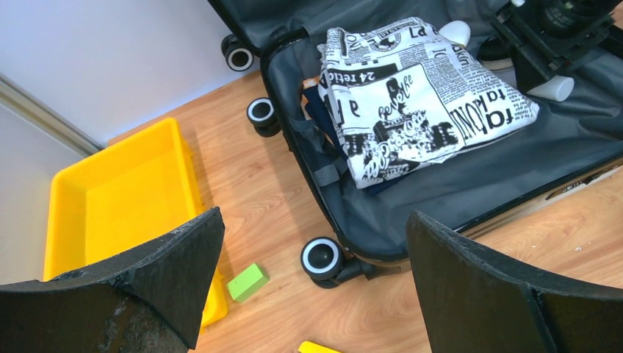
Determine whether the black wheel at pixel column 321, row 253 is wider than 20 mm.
Yes.
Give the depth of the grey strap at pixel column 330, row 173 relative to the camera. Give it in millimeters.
392 mm.
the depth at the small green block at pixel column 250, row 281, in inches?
16.6 in.
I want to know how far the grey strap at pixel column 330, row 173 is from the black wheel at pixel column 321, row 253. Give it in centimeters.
9.9 cm.
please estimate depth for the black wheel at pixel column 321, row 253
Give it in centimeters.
39.2 cm.
